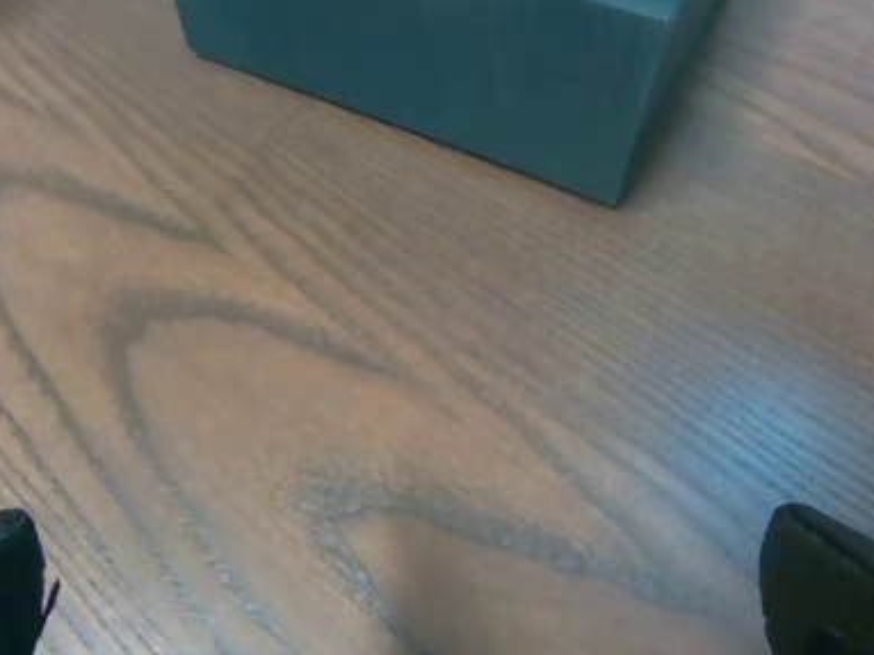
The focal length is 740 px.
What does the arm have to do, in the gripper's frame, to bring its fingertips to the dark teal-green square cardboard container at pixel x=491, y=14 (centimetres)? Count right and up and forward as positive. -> [+3.1, +5.5, +17.9]
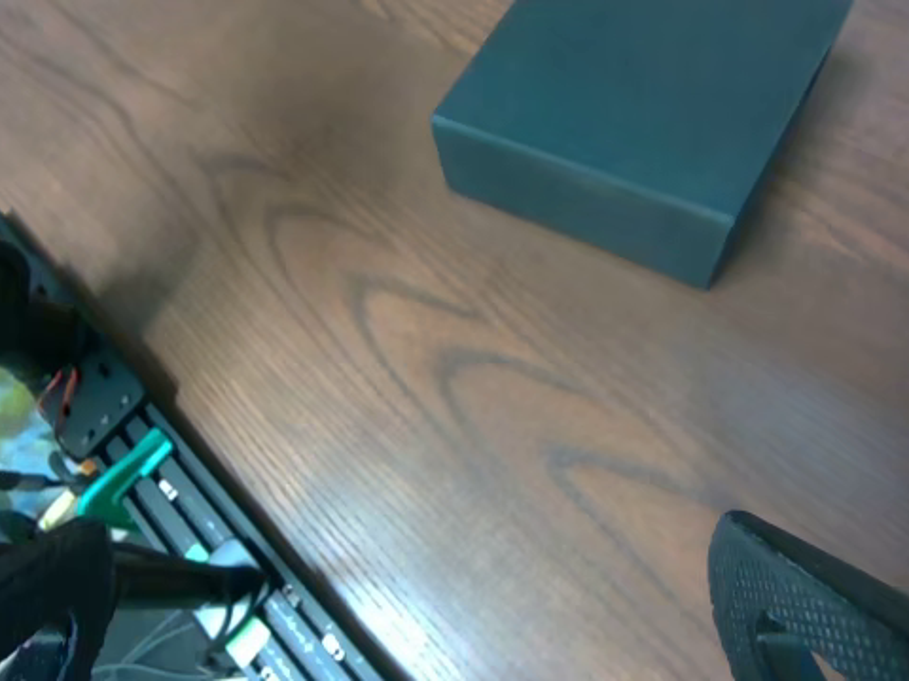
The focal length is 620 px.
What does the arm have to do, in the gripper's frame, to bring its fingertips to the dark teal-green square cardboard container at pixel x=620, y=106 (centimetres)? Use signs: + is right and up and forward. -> [+13.2, +4.4, +32.9]
